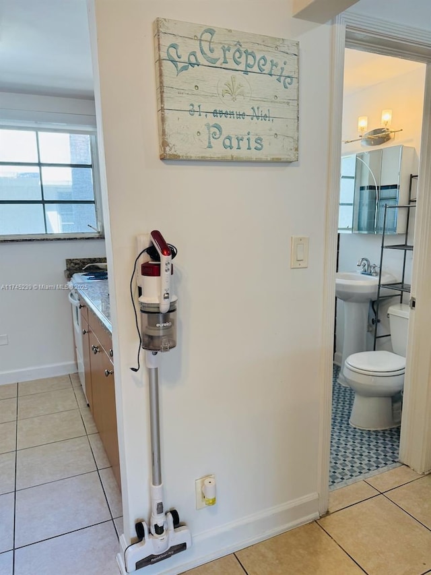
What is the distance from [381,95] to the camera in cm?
306

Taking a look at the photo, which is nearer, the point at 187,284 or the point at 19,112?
the point at 187,284

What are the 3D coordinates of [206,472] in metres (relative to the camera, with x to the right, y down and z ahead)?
(-0.04, 0.73, 1.56)

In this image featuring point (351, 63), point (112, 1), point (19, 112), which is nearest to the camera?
point (112, 1)

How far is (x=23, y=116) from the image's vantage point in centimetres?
314

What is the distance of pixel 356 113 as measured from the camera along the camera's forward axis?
3.33m

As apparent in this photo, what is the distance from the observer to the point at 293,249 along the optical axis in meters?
1.58

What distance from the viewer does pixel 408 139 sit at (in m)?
2.91

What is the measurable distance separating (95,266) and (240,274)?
2271 millimetres

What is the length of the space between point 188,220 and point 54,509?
156 cm

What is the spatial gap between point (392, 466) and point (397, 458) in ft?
0.30

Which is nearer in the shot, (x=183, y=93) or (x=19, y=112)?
(x=183, y=93)

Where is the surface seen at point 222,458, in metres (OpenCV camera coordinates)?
(0.03, 0.68, 1.59)

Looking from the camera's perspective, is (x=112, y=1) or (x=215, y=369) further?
(x=215, y=369)

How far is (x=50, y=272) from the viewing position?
134 inches

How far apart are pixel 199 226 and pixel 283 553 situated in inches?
53.7

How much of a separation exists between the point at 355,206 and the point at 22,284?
9.43ft

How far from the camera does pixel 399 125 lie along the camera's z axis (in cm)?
296

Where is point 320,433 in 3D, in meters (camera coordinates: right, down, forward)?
(0.47, 0.65, 1.78)

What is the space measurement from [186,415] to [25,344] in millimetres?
2404

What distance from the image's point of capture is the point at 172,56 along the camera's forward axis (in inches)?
48.4

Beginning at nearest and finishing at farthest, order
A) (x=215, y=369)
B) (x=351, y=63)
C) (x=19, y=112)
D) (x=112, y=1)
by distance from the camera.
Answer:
(x=112, y=1), (x=215, y=369), (x=351, y=63), (x=19, y=112)

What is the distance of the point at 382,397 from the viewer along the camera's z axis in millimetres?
2543
